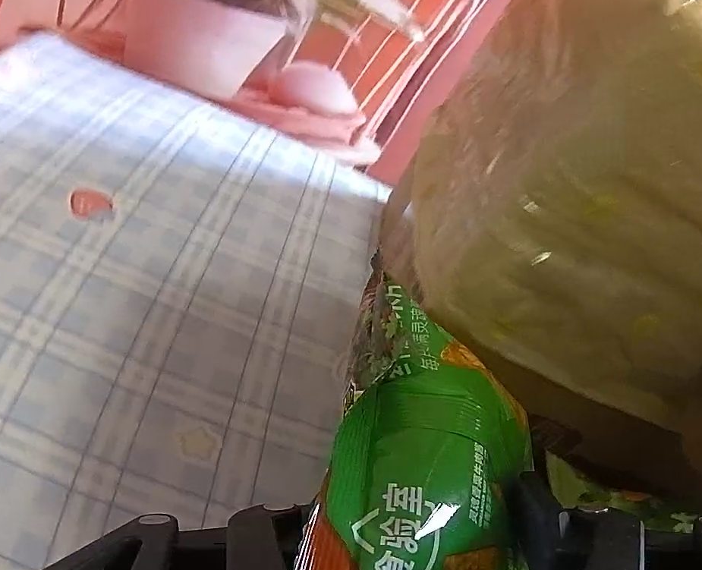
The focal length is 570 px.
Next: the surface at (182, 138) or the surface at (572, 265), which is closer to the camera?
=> Closer: the surface at (572, 265)
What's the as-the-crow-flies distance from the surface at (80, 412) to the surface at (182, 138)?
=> I get 219 mm.
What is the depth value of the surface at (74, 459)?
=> About 189 mm from the camera.
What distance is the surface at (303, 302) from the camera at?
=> Close to 303 mm.
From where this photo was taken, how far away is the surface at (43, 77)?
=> I'd say 351 mm.
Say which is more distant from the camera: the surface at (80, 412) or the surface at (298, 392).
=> The surface at (298, 392), it's more distant.
